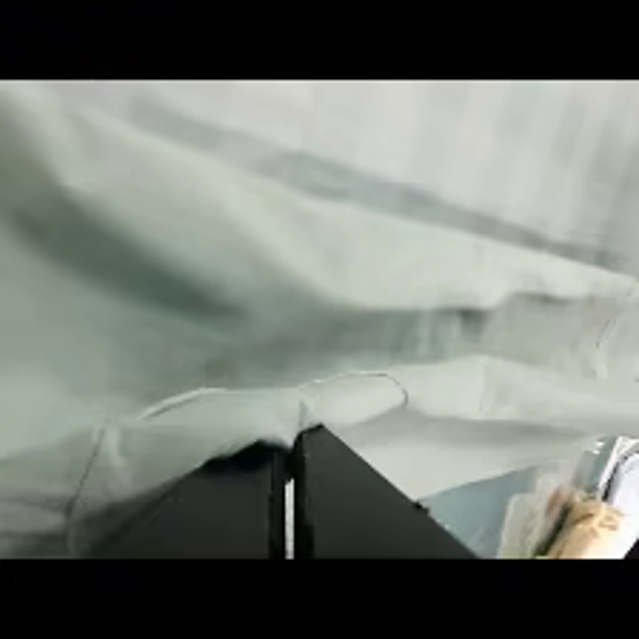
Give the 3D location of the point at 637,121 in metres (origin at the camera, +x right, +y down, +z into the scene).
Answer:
(0.258, -0.159, 0.521)

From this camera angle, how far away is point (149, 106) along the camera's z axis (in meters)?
0.225

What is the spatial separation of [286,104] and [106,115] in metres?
0.079

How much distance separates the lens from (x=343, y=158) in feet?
0.986

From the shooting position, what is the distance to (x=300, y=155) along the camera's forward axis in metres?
0.281

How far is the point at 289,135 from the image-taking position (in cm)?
27.3

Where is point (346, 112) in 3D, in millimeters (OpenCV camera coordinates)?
(21, -93, 292)

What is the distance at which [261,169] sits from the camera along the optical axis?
268 mm

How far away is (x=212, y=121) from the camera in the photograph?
0.244 meters

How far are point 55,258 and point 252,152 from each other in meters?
0.088

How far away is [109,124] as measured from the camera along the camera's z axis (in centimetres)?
21.4

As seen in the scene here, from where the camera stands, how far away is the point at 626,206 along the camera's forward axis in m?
0.570

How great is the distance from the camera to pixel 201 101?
23.8 cm

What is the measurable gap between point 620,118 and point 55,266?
0.445 metres

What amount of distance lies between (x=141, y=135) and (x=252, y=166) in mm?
54

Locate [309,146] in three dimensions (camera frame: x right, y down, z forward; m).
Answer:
(0.005, -0.076, 0.283)
